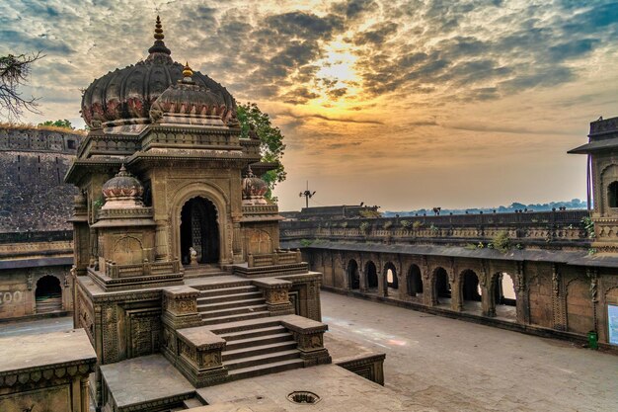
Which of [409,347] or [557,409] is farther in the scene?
[409,347]

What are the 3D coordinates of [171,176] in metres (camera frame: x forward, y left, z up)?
(16.75, 4.88, 1.05)

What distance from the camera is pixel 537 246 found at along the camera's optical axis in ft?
64.3

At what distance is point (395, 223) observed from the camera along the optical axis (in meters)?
27.4

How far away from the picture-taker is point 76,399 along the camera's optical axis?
6695 millimetres

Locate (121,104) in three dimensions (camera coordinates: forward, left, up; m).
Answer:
(20.44, 8.10, 4.40)

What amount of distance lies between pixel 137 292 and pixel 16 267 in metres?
16.0

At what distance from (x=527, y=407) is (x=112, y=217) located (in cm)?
1350

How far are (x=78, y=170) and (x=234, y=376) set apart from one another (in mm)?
11768

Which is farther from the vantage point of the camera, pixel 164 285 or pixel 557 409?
pixel 164 285

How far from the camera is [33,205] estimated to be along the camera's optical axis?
1506 inches

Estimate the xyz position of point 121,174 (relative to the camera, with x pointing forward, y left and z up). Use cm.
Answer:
(1681, 666, 112)

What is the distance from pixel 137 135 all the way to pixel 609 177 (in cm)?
1823

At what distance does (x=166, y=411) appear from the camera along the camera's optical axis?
10789mm

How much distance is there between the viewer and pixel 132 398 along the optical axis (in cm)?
1080

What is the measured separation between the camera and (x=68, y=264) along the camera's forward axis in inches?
1073

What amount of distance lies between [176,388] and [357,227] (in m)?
20.5

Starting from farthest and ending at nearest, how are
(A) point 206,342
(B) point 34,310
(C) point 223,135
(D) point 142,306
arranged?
(B) point 34,310
(C) point 223,135
(D) point 142,306
(A) point 206,342

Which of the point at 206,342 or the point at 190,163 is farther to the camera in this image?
the point at 190,163

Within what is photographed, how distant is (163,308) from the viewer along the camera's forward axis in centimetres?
1439

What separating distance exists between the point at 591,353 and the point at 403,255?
10.9 m

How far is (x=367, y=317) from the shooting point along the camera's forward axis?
2352cm

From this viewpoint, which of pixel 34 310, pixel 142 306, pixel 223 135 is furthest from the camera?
pixel 34 310
